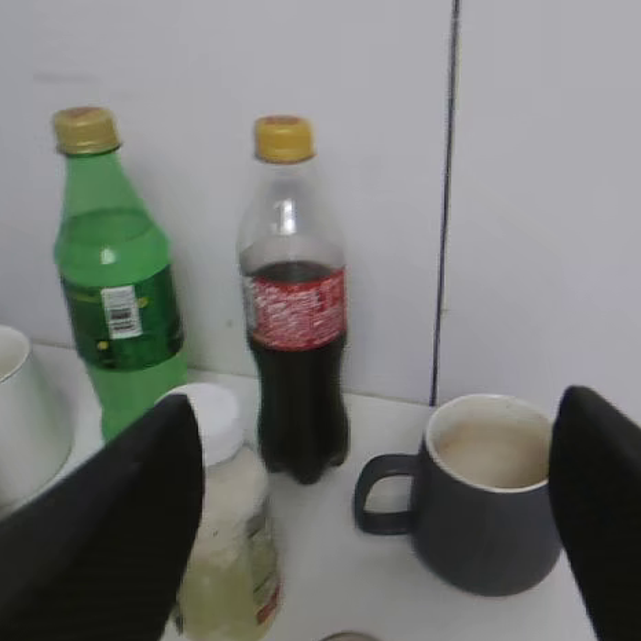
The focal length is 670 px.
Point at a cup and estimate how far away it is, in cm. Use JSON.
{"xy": [477, 522], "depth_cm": 33.9}
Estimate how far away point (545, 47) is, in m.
0.37
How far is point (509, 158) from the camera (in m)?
0.40
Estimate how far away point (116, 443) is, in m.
0.10
